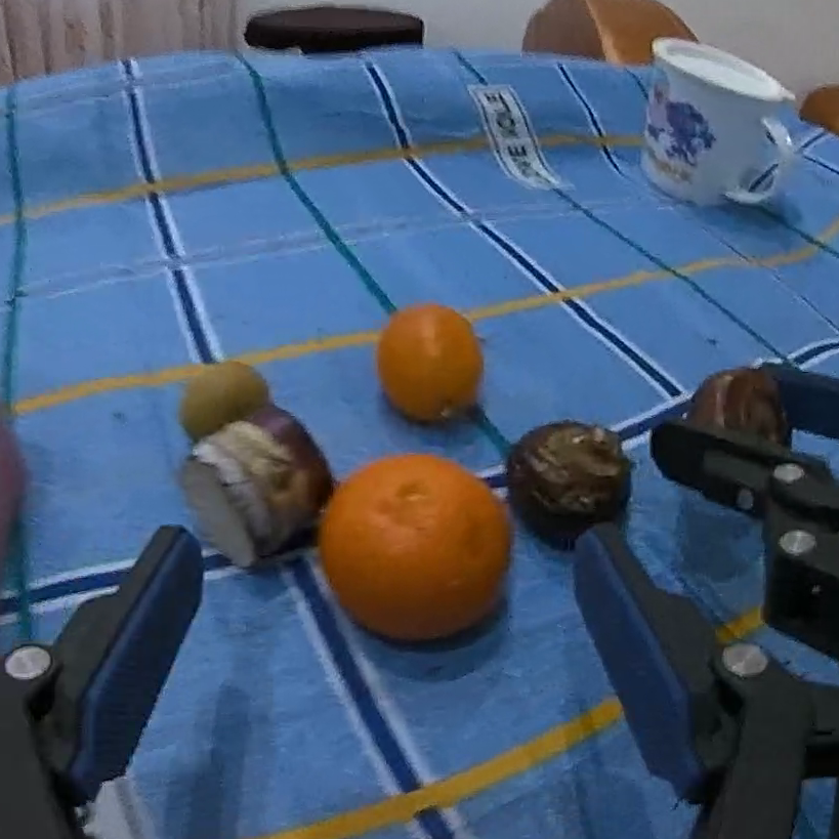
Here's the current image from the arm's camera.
1. Would the orange near (414, 534) go between two walls 90 millimetres apart?
Yes
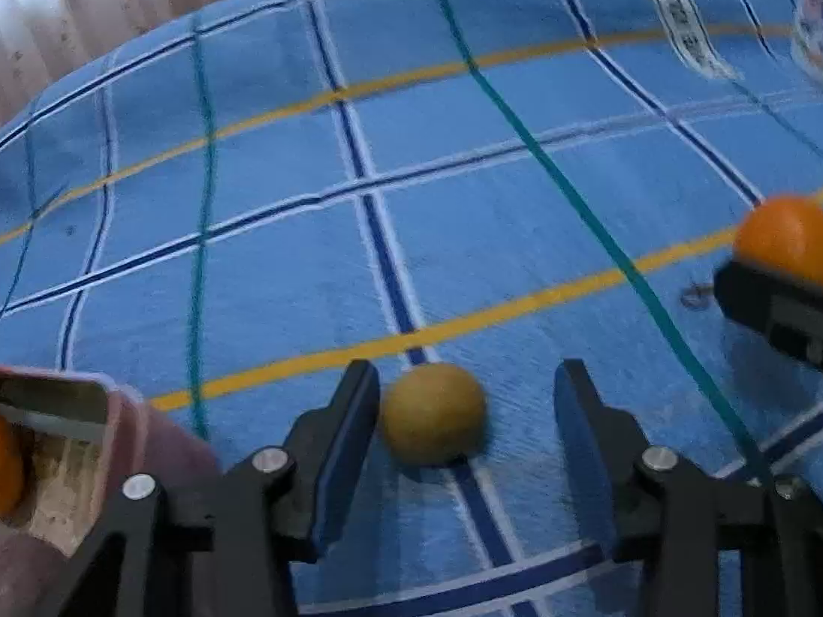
2. Would the small greenish-brown fruit near (432, 415) go between two walls 10 millimetres apart?
No
